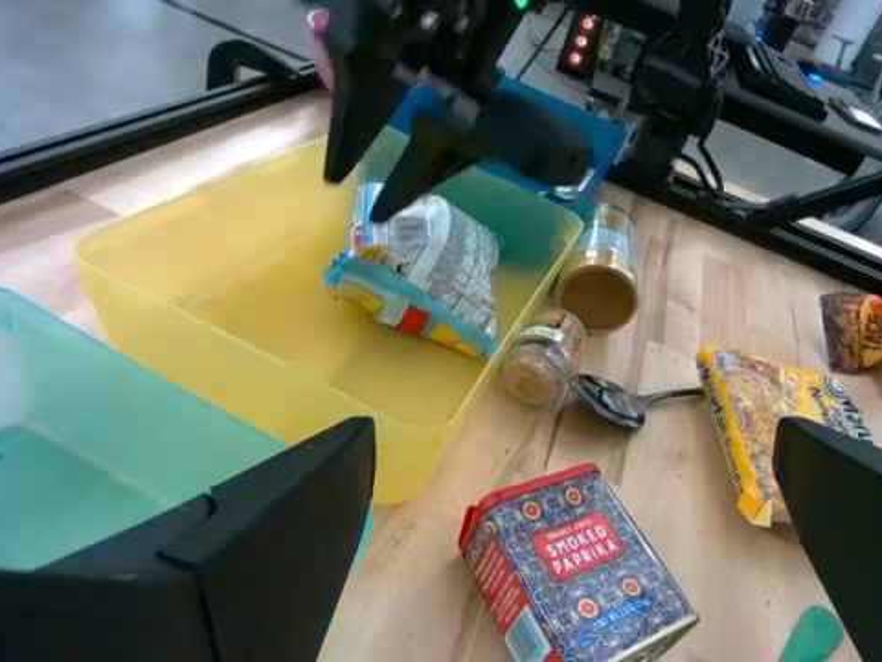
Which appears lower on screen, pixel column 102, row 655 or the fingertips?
Pixel column 102, row 655 is lower in the image.

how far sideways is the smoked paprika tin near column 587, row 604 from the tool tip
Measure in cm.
Roughly 1.3cm to the right.

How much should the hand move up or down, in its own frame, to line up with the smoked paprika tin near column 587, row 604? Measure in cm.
Move the gripper 11.7cm down.

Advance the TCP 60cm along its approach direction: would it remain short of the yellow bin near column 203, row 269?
no

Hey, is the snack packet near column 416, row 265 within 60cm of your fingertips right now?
yes

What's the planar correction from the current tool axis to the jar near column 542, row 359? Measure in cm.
To line the gripper up with the jar near column 542, row 359 in its own frame, it should move 0.1cm to the left and 7.4cm down.

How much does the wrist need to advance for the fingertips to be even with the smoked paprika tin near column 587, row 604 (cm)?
Estimated 8.1cm.

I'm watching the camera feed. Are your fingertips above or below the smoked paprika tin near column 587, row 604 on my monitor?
In the picture, the fingertips are above the smoked paprika tin near column 587, row 604.

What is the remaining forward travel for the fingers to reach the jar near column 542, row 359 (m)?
0.223m from the fingertips.

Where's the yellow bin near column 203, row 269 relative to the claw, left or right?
Left.

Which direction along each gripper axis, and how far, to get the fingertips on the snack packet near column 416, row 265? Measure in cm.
Move 7.4cm to the left, 2.4cm down and 24.3cm forward.

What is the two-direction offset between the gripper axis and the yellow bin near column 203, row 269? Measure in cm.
Aligning the claw with the yellow bin near column 203, row 269 in the tool frame takes 20.1cm to the left and 2.6cm down.

